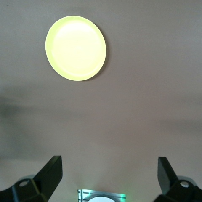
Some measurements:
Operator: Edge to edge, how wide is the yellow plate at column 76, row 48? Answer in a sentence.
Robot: In reality, the yellow plate at column 76, row 48 is 0.186 meters wide.
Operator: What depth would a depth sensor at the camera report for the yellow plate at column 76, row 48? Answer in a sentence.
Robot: The yellow plate at column 76, row 48 has a depth from the camera of 0.494 meters.
